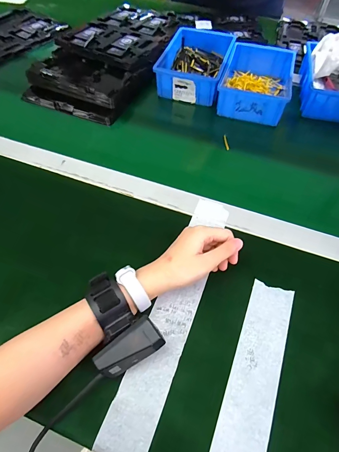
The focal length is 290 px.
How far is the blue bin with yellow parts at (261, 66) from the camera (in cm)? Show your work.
Edges: (263, 45), (249, 121)
Physical size: about 16.3 cm
Apparent size = sqrt((263 - 249)^2 + (121 - 45)^2) = 77 px
Depth = focal length * physical size / apparent size = 290 * 16.3 / 77 = 61.4 cm
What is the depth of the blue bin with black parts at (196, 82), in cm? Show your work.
Edges: (203, 30), (177, 101)
Physical size: about 16.8 cm
Apparent size = sqrt((203 - 177)^2 + (101 - 30)^2) = 76 px
Depth = focal length * physical size / apparent size = 290 * 16.8 / 76 = 64.1 cm
